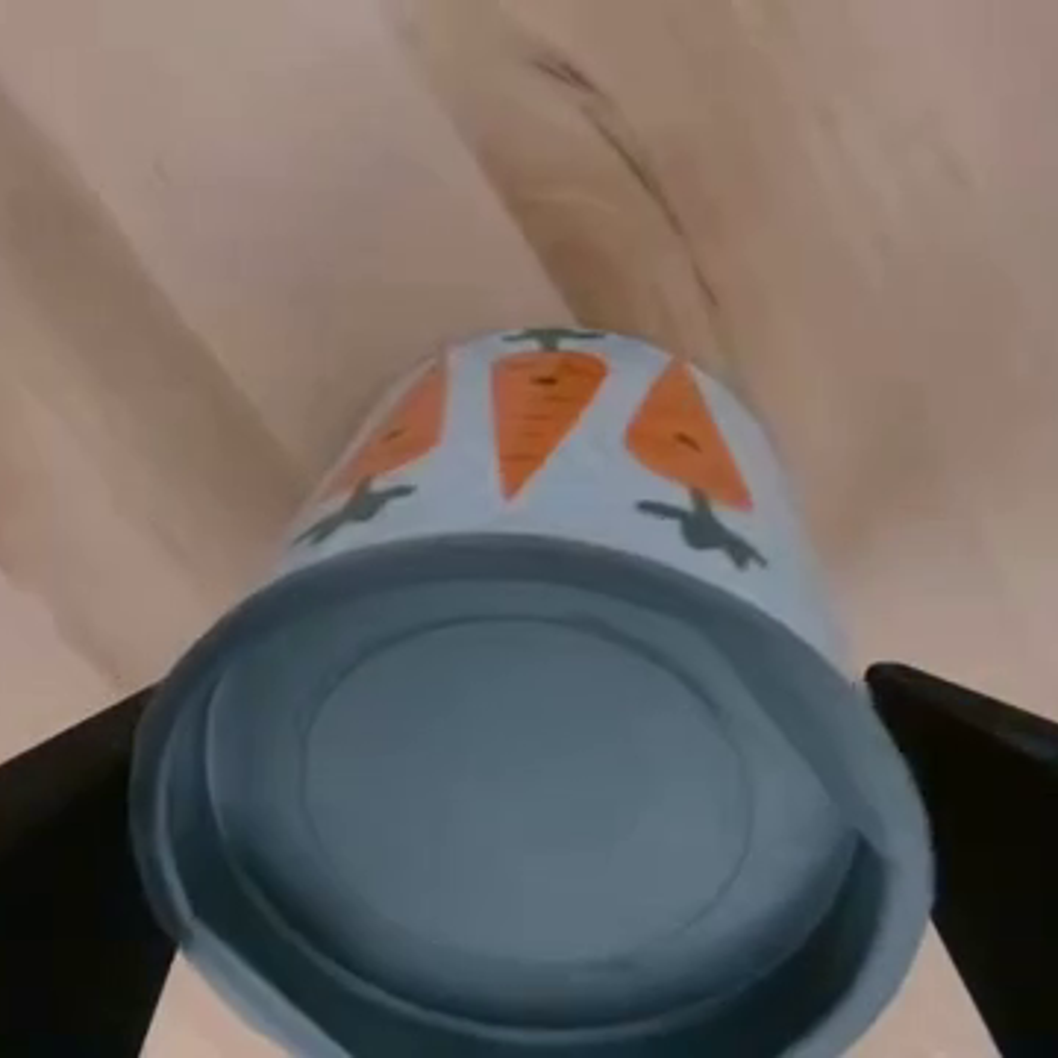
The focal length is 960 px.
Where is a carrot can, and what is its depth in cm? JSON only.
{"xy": [530, 824], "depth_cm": 8.5}
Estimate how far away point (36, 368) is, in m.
0.126
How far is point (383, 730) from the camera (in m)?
0.084
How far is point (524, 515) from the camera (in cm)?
6.8
